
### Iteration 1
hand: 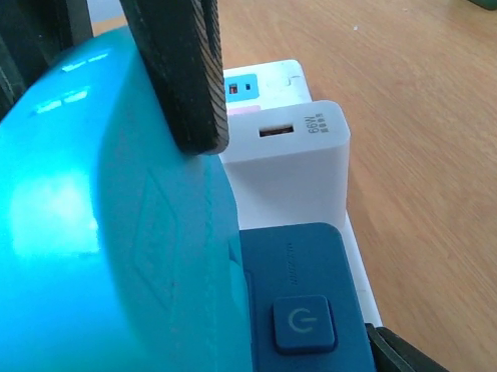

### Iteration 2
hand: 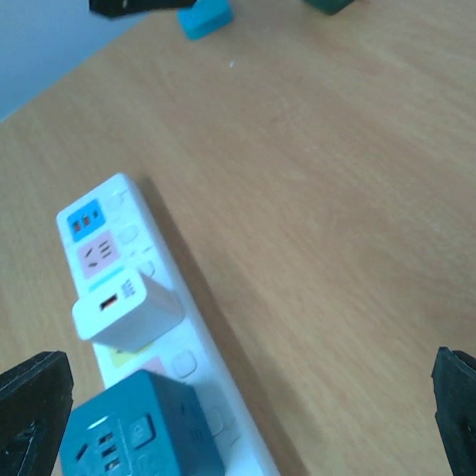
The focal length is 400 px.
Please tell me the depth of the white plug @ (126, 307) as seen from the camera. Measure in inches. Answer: 9.3
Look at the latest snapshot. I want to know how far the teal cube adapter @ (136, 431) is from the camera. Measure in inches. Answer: 7.5
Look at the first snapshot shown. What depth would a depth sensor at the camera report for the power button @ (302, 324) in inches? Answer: 3.2
